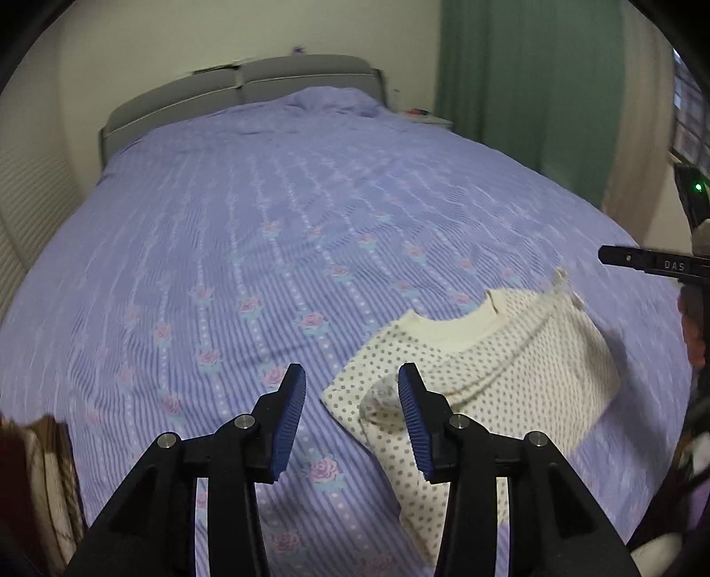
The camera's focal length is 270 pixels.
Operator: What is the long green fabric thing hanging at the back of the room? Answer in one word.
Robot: Curtain
Operator: Distance of pixel <247, 254> relative to the grey headboard located at <239, 93> in m? Answer in a sentence.
Robot: I'd say 1.50 m.
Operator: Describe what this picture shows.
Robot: A cream garment with dark dots lies crumpled on a bed with a purple flowered cover, with black gripper jaws in the foreground and a green curtain behind.
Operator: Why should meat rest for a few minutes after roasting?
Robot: Resting helps the meat keep its juices when it is cut.
Operator: I'd like the distance from the camera to the nightstand located at <425, 118>. Measure in m. Tell me briefly.
Robot: About 1.77 m from the camera.
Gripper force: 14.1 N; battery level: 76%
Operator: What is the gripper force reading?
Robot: 14.1 N
